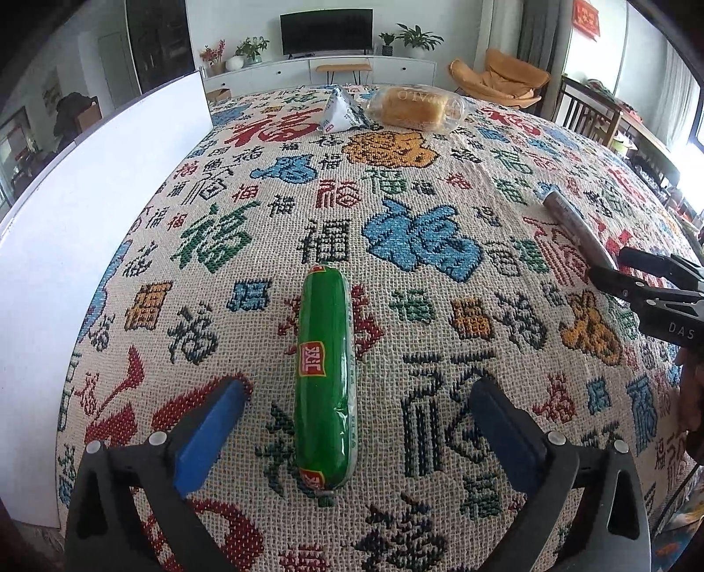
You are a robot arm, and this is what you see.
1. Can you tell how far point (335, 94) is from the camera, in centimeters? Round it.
approximately 23cm
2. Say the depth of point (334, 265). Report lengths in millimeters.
approximately 148mm
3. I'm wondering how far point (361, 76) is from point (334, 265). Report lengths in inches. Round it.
approximately 107in
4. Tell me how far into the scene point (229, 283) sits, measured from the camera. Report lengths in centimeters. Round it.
approximately 14cm
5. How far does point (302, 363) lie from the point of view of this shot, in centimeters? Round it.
approximately 10cm
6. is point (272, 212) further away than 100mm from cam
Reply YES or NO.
YES
